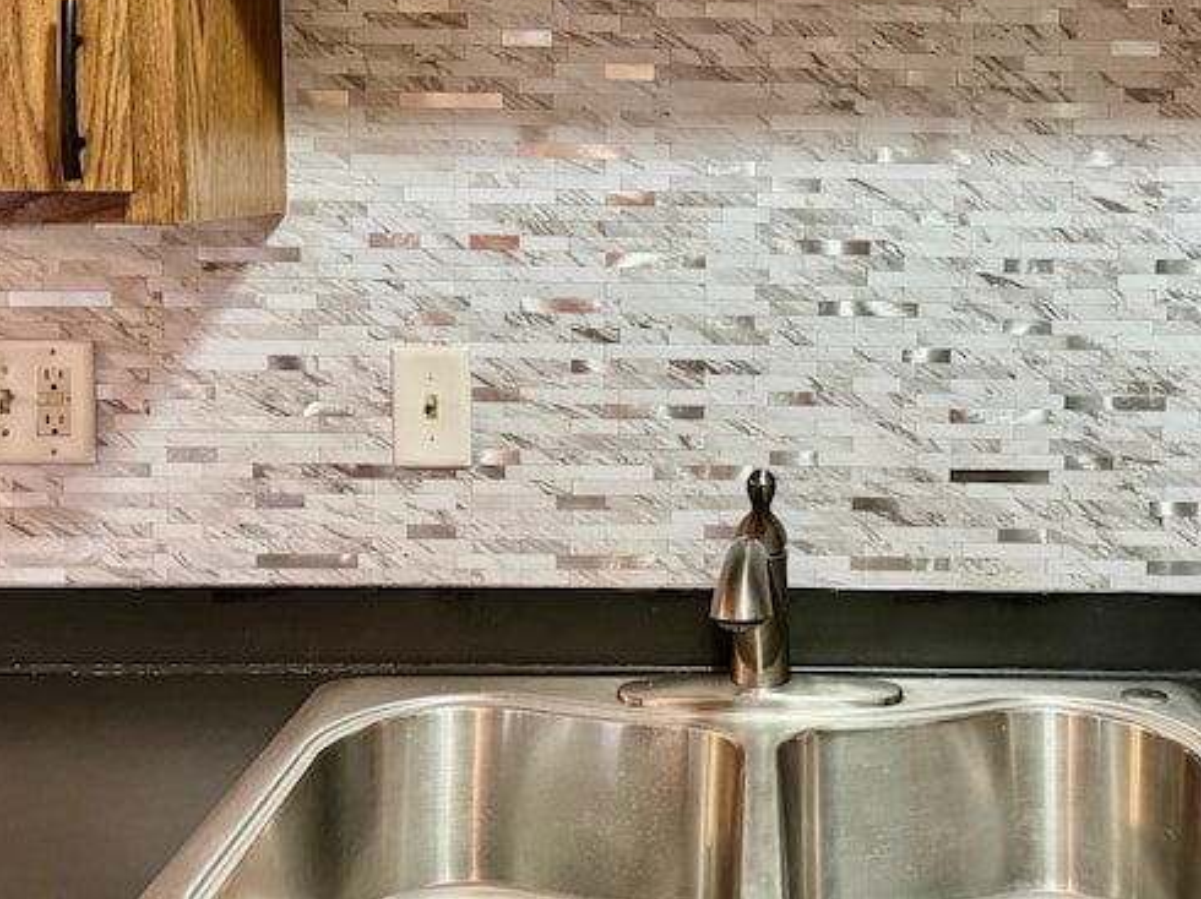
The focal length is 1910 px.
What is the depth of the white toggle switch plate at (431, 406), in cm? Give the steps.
Opposite edges: (431, 345), (431, 470)
Actual size ≈ 11.4 cm
Size in the image = 470 − 345 = 125 px
Distance from the camera = focal length × actual size ÷ size in the image = 1910 × 11.4 ÷ 125 = 174.2 cm
